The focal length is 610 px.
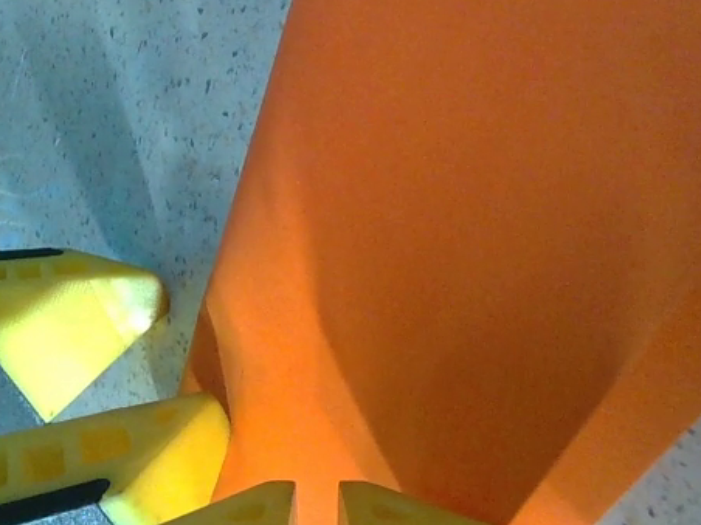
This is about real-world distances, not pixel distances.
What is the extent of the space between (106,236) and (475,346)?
0.578 ft

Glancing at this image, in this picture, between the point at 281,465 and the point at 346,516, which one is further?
the point at 281,465

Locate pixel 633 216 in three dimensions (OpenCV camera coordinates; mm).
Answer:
(37, -6, 83)

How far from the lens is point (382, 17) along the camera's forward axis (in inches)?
4.43

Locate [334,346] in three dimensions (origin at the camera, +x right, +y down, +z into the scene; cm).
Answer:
(-0.4, 1.8, 12.7)

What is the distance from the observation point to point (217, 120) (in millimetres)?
170

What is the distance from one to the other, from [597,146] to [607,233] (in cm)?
1.2

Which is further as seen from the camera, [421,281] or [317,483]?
[317,483]

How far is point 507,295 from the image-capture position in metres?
0.097

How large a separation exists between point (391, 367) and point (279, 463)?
0.042 meters

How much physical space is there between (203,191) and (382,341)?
8.5 centimetres

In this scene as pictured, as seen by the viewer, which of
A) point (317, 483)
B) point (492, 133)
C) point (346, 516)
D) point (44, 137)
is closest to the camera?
point (346, 516)

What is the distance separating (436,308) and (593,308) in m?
0.027

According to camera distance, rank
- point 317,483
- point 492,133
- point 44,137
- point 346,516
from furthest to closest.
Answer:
point 44,137 → point 317,483 → point 492,133 → point 346,516

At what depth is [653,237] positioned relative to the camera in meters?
0.082

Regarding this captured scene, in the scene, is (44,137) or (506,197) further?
(44,137)

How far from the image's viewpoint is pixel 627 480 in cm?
9.1

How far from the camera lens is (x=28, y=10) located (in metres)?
0.287

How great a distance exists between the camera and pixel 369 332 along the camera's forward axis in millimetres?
119

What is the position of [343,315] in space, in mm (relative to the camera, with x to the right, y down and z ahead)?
(-2, 11, 124)

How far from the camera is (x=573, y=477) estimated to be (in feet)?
0.306

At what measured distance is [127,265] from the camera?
0.191 metres

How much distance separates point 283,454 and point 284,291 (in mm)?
38
